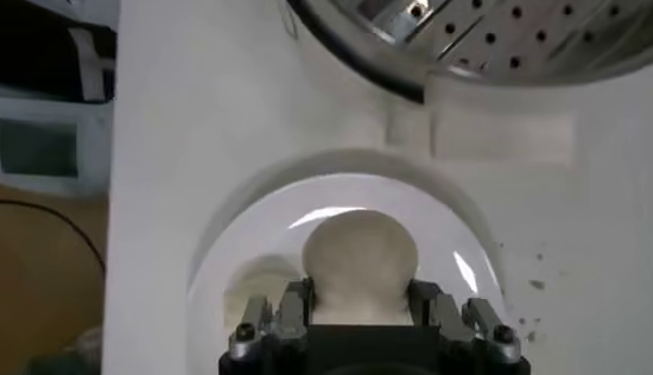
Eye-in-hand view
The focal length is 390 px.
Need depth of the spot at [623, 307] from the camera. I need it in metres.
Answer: approx. 0.407 metres
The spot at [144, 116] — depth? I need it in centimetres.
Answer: approx. 40.1 centimetres
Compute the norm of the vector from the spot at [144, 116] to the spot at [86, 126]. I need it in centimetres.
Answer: approx. 61.9 centimetres
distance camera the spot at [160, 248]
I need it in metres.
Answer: approx. 0.399 metres
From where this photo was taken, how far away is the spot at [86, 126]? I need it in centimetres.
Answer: approx. 90.3 centimetres
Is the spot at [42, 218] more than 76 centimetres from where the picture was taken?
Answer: yes
